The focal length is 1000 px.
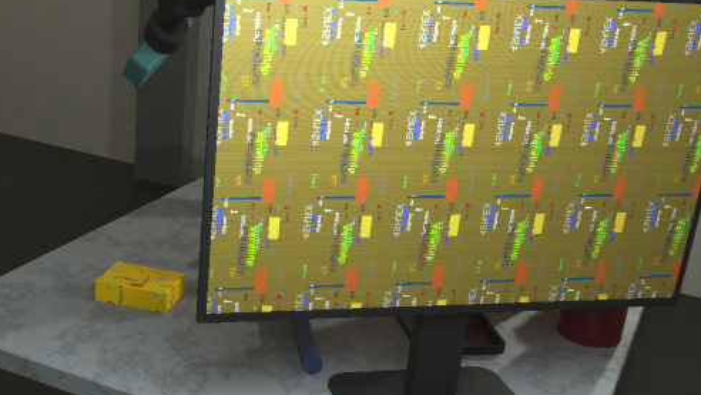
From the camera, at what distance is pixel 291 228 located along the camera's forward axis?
1.028 meters

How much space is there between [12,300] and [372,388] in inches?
20.09

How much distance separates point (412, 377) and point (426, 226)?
19.5 centimetres

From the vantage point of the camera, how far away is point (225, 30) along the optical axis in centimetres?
93.8

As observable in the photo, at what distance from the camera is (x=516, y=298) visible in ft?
3.762

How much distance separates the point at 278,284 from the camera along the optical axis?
1.045 meters

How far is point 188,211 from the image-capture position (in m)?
1.718

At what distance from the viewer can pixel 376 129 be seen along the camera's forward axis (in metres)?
1.021

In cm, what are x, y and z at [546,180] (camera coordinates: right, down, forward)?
(20.9, -1.8, 110.5)

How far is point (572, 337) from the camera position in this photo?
4.572 ft

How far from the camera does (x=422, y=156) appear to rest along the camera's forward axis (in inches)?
41.26

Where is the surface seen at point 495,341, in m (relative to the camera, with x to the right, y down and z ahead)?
(0.193, 0.193, 1.360)

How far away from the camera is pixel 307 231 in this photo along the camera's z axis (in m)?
1.035

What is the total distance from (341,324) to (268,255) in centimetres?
35.8

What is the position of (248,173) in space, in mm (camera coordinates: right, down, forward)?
(-101, -24, 993)

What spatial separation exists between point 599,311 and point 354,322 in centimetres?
32.5
